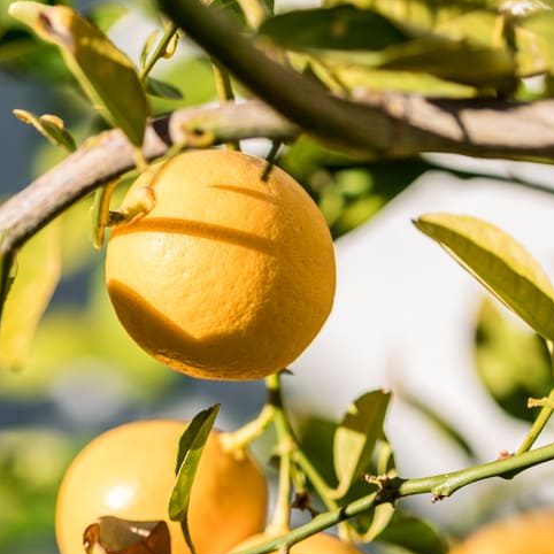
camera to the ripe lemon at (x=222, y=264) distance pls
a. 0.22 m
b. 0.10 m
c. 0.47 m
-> c. 0.47 m
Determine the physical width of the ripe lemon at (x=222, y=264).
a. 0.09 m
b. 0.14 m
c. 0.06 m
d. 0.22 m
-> c. 0.06 m
